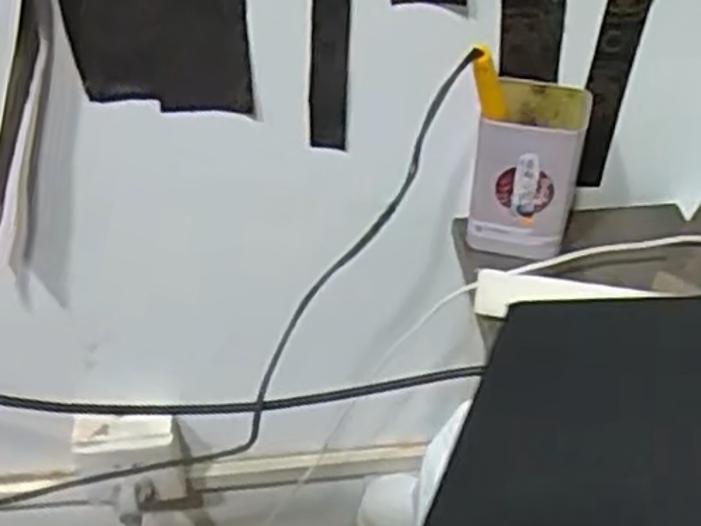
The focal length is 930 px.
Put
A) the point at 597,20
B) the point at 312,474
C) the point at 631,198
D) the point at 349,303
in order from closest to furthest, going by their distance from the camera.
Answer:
the point at 597,20 → the point at 631,198 → the point at 349,303 → the point at 312,474

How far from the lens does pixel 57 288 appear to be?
0.77 meters

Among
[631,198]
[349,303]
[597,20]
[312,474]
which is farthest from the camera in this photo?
[312,474]

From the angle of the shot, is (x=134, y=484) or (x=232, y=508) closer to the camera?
(x=134, y=484)

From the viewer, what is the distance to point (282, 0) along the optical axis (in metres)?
0.64

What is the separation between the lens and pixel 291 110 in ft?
2.23

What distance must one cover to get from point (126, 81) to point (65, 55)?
0.04 m

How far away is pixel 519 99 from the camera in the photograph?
665mm

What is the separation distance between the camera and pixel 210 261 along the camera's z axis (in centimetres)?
74.9

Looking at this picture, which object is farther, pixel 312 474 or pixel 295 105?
pixel 312 474

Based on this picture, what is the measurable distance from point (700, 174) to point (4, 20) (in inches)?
19.74

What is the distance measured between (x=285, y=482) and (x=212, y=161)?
39.6 cm

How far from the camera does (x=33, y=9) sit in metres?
0.61

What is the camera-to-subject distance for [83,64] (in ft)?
2.09

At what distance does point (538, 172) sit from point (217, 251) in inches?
10.29

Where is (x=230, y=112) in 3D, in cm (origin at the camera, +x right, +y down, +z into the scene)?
(-8.3, -10.5, 67.3)

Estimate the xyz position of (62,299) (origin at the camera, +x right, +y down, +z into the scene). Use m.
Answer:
(-0.227, 0.030, 0.772)

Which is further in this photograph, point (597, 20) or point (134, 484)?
point (134, 484)

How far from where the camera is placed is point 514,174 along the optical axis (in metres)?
0.64

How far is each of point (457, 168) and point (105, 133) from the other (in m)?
0.25

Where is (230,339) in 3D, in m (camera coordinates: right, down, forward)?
(-0.098, 0.064, 0.785)

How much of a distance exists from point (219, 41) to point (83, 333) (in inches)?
11.22

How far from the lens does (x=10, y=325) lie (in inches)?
30.71
